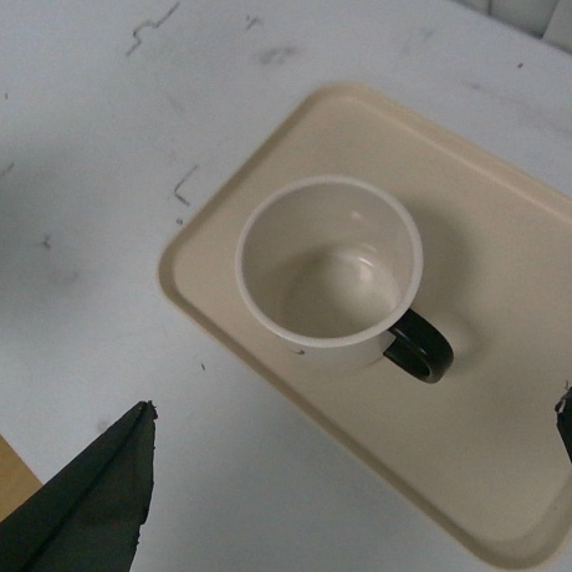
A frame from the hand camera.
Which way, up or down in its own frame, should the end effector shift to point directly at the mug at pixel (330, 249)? Down.
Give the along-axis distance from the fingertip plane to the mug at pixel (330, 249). 22.7 centimeters.
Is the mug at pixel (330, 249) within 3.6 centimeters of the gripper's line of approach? No.
